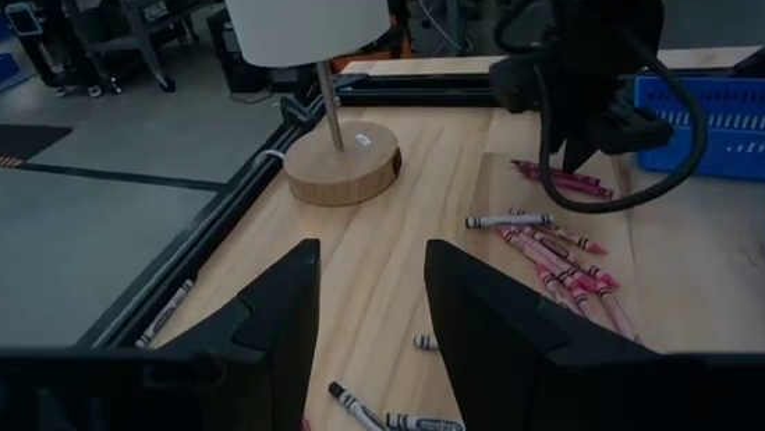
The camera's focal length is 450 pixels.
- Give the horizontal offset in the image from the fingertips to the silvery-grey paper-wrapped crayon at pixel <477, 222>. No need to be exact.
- For the silvery-grey paper-wrapped crayon at pixel <477, 222>: 0.12 meters right.
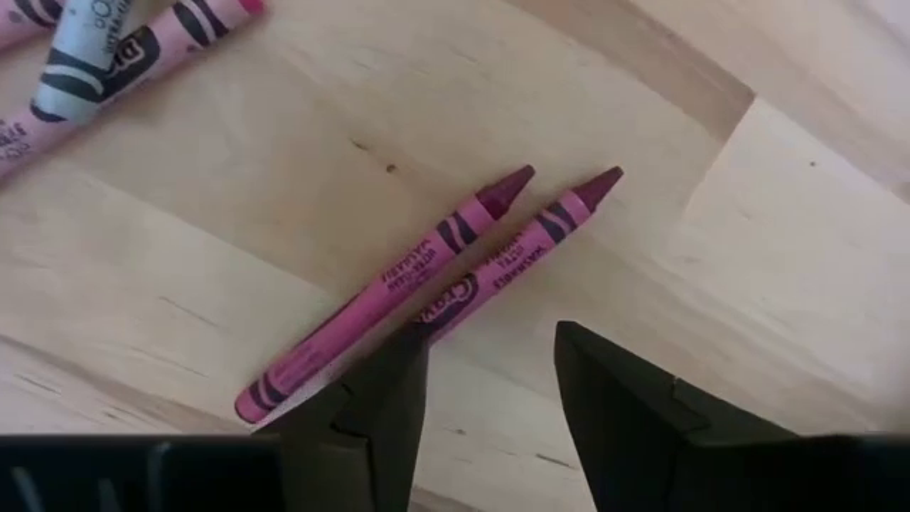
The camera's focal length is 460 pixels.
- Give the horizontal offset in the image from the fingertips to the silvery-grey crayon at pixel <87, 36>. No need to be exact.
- For the silvery-grey crayon at pixel <87, 36>: 0.08 meters left.
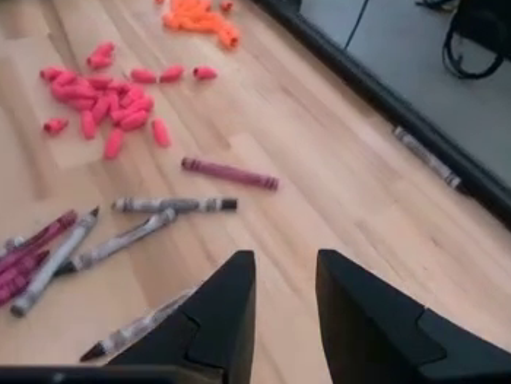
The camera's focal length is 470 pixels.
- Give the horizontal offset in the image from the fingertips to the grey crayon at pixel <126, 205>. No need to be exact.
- For the grey crayon at pixel <126, 205>: 0.10 meters left.
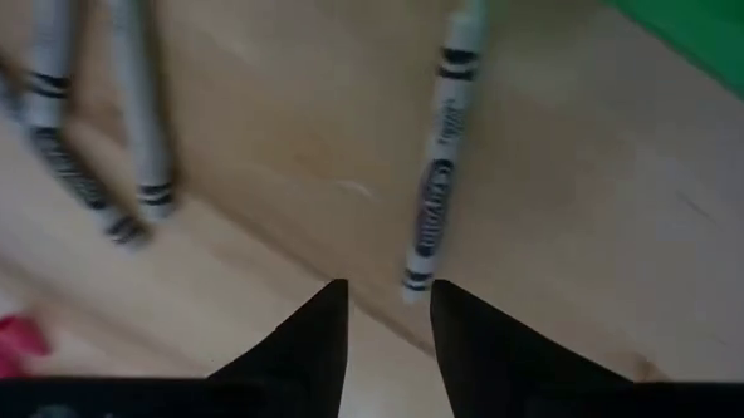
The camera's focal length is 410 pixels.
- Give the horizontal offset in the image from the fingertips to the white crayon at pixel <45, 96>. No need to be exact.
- For the white crayon at pixel <45, 96>: 0.10 meters left.
